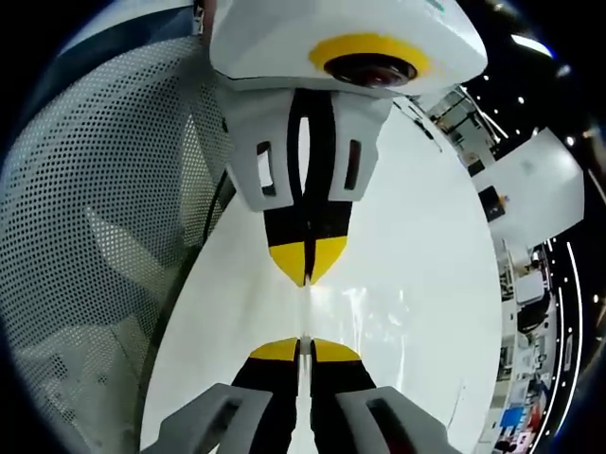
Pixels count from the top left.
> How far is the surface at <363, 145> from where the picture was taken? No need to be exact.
9 centimeters.
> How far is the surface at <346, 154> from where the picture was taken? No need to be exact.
9 centimeters.
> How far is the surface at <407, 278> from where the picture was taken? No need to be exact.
28 centimeters.
